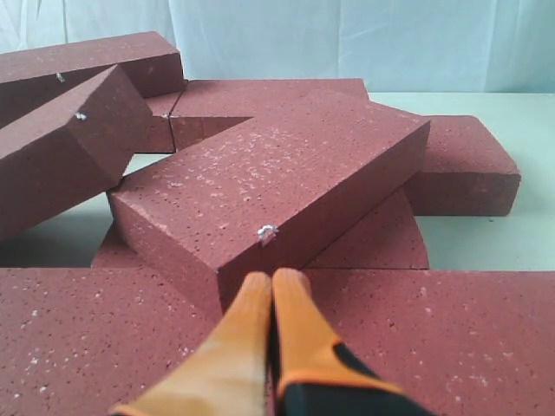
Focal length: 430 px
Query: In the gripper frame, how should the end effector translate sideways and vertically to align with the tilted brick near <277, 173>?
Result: Right: 0.4 centimeters; down: 2.1 centimeters
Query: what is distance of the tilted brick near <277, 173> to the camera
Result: ~29.7 centimeters
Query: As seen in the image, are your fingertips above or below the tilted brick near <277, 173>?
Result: Below
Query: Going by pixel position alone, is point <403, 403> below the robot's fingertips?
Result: Yes
